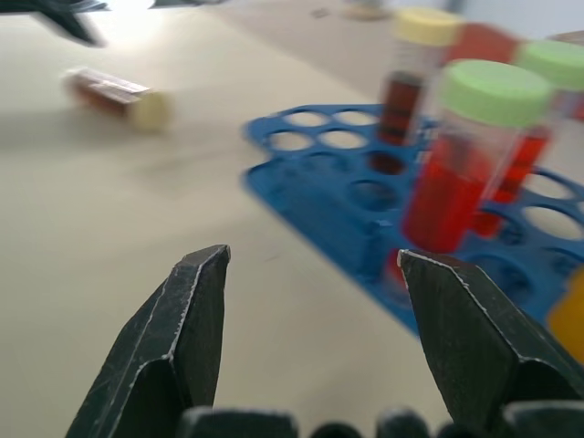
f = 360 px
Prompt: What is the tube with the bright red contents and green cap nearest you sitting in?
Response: The blue rack

Prompt: Based on this photo, what's the distance between the loose dark red tube at (113,94) and the surface at (406,110) (cm)? Leave out the unit.
Response: 23.7

Prompt: The surface at (349,236) — depth (cm)? Leave out the unit.
Response: 18.8

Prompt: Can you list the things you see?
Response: I see a blue rack with round holes, several capped tubes, a tube lying on the table, and my two black gripper fingers.

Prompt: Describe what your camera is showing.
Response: My black gripper fingers are open over a pale tabletop, with a blue rack holding capped tubes on the right and another tube lying on its side at the upper left.

Prompt: Is the surface at (112,102) nearer the camera than the surface at (488,288), or is it the reverse?
Response: surface at (488,288)

Prompt: Estimate the camera's range to the loose dark red tube at (113,94). (Unit: cm) Leave out the unit.
Response: 30.0

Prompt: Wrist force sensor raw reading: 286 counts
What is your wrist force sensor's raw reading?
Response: 286 counts

